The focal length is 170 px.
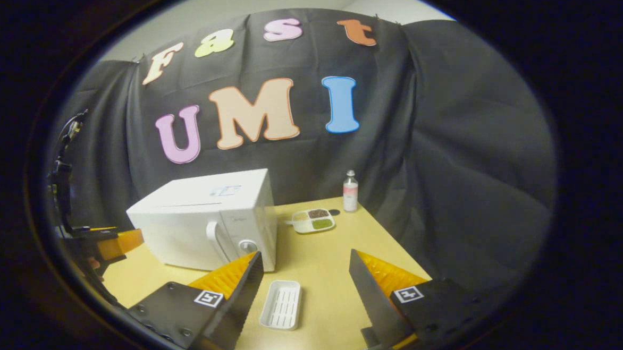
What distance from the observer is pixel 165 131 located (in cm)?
60.3

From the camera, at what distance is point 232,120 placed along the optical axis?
656 millimetres

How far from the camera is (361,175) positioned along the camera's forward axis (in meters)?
0.823

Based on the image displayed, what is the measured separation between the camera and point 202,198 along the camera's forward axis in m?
0.367

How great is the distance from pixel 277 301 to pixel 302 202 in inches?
22.50

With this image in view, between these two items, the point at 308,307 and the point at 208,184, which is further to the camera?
the point at 208,184

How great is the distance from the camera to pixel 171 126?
23.73 inches

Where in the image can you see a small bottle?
(350, 191)

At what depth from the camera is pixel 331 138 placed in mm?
754

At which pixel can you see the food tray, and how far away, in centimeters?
(313,220), 63.9 centimeters

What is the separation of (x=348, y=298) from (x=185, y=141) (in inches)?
37.03

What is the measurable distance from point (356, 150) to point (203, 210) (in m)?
0.683

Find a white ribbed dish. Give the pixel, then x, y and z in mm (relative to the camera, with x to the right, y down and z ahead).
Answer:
[281,305], at (-63, 338, 276)

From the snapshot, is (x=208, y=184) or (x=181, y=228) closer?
(x=181, y=228)

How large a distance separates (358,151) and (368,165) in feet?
0.324

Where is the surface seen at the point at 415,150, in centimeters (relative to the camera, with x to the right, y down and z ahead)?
(53.3, -15.0, 74.3)

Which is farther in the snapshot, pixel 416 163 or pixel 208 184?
pixel 416 163

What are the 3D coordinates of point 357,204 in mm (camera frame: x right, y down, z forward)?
(213, 150, 753)

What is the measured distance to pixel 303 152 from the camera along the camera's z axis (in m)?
0.756

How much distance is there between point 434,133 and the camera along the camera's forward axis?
0.614 meters
